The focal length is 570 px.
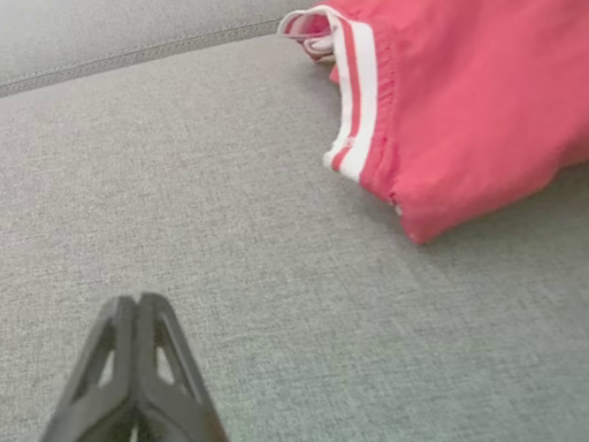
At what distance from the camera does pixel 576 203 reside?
0.771 ft

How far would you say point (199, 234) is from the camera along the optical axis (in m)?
0.222

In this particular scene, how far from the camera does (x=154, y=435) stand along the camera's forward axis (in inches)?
2.80

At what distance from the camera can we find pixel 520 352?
0.182 m

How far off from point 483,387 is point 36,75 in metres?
0.524

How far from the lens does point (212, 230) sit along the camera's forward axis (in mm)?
224

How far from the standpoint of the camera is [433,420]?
164 millimetres

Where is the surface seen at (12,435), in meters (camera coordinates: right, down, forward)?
(-0.083, 0.065, 0.151)

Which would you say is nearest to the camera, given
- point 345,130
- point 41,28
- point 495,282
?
point 495,282

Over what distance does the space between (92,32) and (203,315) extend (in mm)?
479

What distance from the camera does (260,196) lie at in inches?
9.48

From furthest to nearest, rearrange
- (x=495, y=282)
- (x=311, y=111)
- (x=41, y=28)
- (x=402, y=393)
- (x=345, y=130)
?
1. (x=41, y=28)
2. (x=311, y=111)
3. (x=345, y=130)
4. (x=495, y=282)
5. (x=402, y=393)

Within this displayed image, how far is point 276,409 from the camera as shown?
0.163 metres

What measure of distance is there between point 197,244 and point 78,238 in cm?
5.1

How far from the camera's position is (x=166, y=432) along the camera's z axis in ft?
0.230

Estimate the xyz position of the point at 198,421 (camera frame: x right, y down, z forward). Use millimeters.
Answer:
(-12, 26, 71)

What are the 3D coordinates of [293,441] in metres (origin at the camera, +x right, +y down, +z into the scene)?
(0.000, 0.060, 0.156)

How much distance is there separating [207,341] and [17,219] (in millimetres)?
116

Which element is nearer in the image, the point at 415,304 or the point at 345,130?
the point at 415,304

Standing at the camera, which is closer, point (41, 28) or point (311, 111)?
point (311, 111)

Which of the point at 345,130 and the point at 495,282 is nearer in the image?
the point at 495,282

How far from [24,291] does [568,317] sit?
0.179 metres

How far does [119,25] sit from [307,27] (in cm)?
32.8
